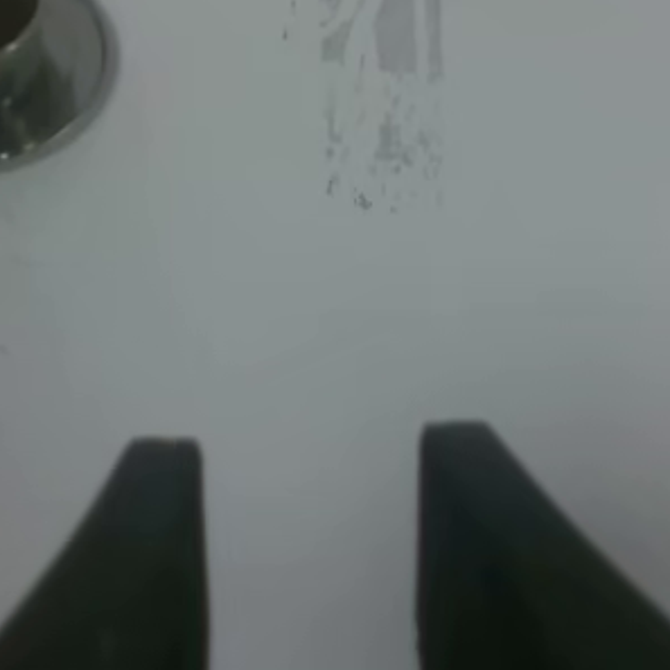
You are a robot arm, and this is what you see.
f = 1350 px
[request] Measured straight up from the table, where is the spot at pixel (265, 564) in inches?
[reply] 0.0 in
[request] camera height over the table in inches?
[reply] 14.1 in
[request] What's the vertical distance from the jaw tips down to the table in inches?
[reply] 9.6 in
